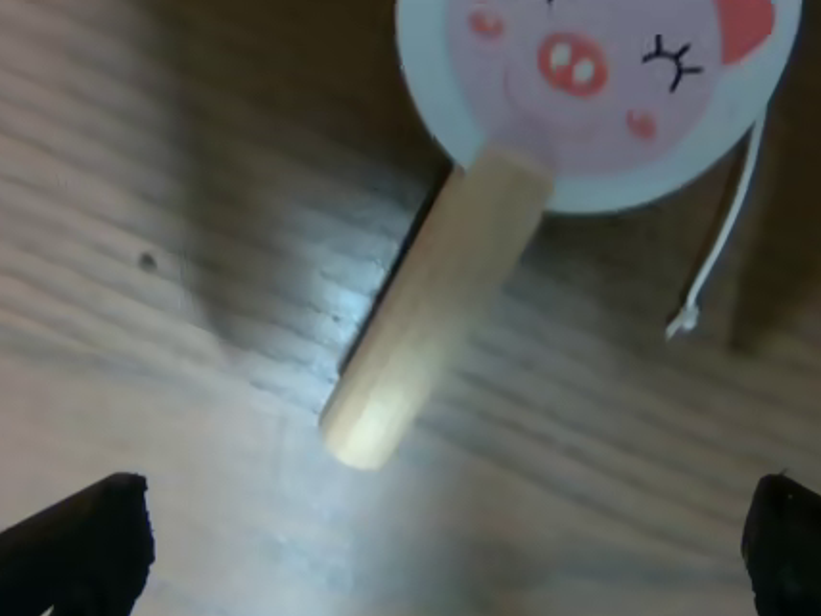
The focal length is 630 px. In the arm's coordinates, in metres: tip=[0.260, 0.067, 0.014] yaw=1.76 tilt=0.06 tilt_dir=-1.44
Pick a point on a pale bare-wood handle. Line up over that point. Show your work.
Pale bare-wood handle: pixel (434, 308)
Spot straight below the gripper: (442, 404)
Gap right in the picture ≈ -0.001 m
Gap up in the picture ≈ 0.029 m
Picture right, in the arm's axes = (cos(yaw), sin(yaw)) = (cos(1.76), sin(1.76)) = (-0.188, 0.982)
Picture up, in the arm's axes = (-sin(yaw), cos(yaw)) = (-0.982, -0.188)
Move = gap right · picture right + gap up · picture up = -0.001 · (-0.188, 0.982) + 0.029 · (-0.982, -0.188) = (-0.028, -0.006) m
Target = tip + move = (0.260, 0.067) + (-0.028, -0.006) = (0.232, 0.061) m
Distance to move = √((-0.028)² + (-0.006)²) = 0.029 m
Lined up before the move (within 0.02 m)? 0.029 ≥ 0.02, so no
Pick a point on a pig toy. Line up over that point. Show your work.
Pig toy: pixel (597, 58)
Spot straight below the gripper: (442, 404)
Gap right in the picture ≈ 0.020 m
Gap up in the picture ≈ 0.064 m
Picture right, in the arm's axes = (cos(yaw), sin(yaw)) = (cos(1.76), sin(1.76)) = (-0.188, 0.982)
Picture up, in the arm's axes = (-sin(yaw), cos(yaw)) = (-0.982, -0.188)
Move = gap right · picture right + gap up · picture up = 0.020 · (-0.188, 0.982) + 0.064 · (-0.982, -0.188) = (-0.067, 0.008) m
Target = tip + move = (0.260, 0.067) + (-0.067, 0.008) = (0.193, 0.075) m
Distance to move = √((-0.067)² + 0.008²) = 0.067 m
Lined up before the move (within 0.02 m)? 0.067 ≥ 0.02, so no
